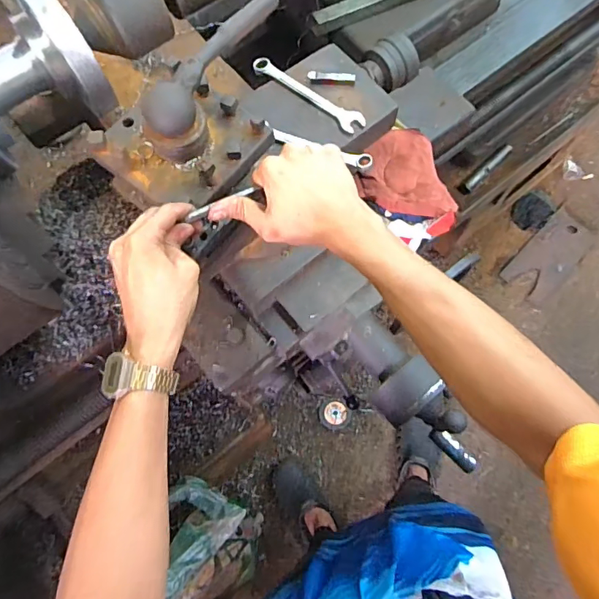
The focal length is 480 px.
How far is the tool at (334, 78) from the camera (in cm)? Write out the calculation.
Opposite edges: (307, 76), (356, 80)
True size across the view ~ 6.3 cm
Size in pixels = sqrt((356 - 307)**2 + (80 - 76)**2) = 49 px
Distance = focal length * true size / size in pixels = 480 * 6.3 / 49 = 61.7 cm
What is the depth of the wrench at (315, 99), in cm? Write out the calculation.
Opposite edges: (252, 64), (363, 128)
True size across the view ~ 16.4 cm
Size in pixels = sqrt((363 - 252)**2 + (128 - 64)**2) = 128 px
Distance = focal length * true size / size in pixels = 480 * 16.4 / 128 = 61.5 cm
